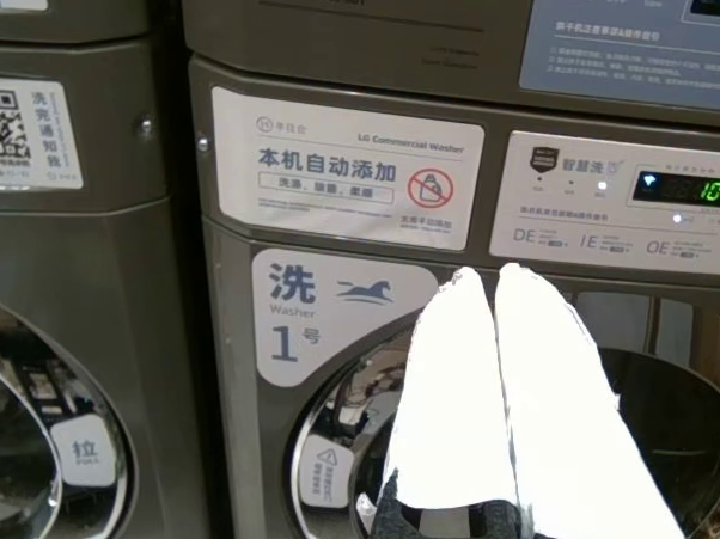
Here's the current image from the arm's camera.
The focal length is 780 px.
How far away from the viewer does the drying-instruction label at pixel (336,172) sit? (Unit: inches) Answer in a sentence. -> The drying-instruction label at pixel (336,172) lies at roughly 22.0 inches from the camera.
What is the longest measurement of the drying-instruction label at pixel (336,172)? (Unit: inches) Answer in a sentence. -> A ruler laid along the drying-instruction label at pixel (336,172) would read about 7.4 inches.
